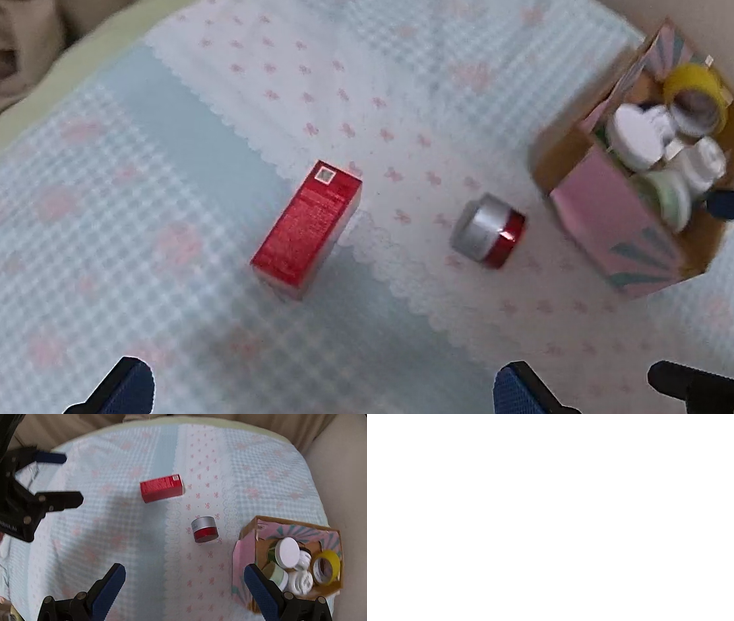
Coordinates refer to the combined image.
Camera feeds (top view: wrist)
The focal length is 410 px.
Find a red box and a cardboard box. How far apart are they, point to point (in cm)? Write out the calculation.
Red box: pixel (307, 230), depth ~ 30.9 cm
Cardboard box: pixel (609, 213), depth ~ 28.7 cm
Difference across the image ~ 25.5 cm
Depth difference = 30.9 - 28.7 = 2.2 cm
Distance = sqrt(difference across the image**2 + depth difference**2) = sqrt(25.5**2 + 2.2**2) = 25.6 cm
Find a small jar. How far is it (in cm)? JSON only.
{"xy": [488, 230], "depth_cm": 30.3}
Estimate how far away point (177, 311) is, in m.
0.325
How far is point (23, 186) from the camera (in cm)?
36.6
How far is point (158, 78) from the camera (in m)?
0.406
